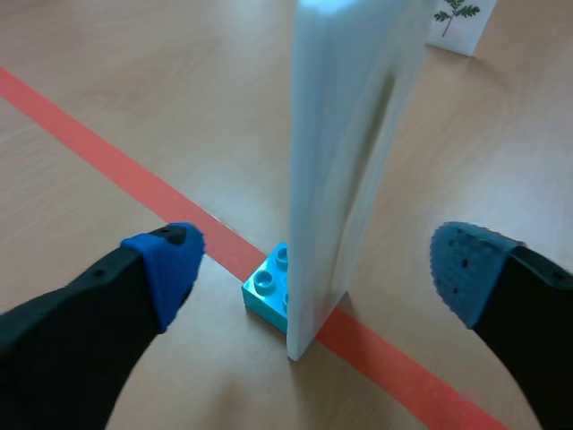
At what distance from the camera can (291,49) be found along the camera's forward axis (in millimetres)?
303

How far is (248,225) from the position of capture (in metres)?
0.194

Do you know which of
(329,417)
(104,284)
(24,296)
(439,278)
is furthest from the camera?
(24,296)

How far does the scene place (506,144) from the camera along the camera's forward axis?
0.799 ft

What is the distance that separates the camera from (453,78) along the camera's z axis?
0.289 metres

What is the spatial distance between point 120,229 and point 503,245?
177mm

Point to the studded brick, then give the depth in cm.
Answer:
[268,288], 15.0 cm

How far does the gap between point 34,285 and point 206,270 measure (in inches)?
3.25

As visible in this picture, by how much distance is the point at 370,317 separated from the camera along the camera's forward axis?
16.7 centimetres

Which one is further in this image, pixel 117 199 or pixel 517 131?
pixel 517 131

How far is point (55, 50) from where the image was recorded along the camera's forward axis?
0.937 ft

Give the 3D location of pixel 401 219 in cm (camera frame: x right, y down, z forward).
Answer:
(6.4, -0.1, 20.1)

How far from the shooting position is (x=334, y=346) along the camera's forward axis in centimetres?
15.8

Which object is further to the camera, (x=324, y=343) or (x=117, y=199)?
(x=117, y=199)

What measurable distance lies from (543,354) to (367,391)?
8.7cm

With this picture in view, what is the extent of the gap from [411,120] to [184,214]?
0.564ft

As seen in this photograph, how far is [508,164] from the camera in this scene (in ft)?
0.761

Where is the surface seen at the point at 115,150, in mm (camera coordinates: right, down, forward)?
(-111, -46, 223)
